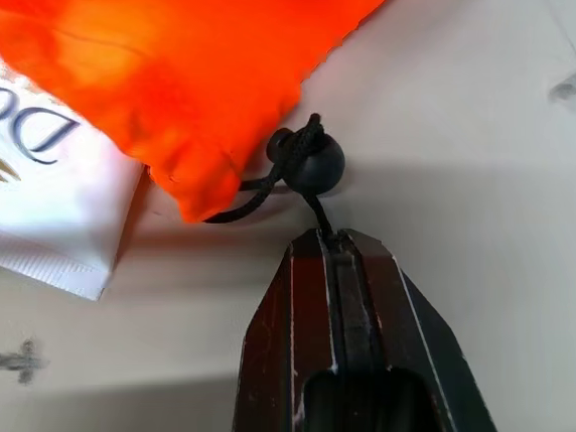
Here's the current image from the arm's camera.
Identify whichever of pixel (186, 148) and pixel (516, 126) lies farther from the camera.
pixel (516, 126)

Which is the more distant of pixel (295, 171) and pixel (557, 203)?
pixel (557, 203)

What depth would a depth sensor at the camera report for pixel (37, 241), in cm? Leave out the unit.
8.7

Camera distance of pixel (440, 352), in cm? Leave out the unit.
6.0

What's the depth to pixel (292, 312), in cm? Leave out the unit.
6.5

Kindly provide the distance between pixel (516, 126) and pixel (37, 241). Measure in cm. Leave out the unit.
15.0

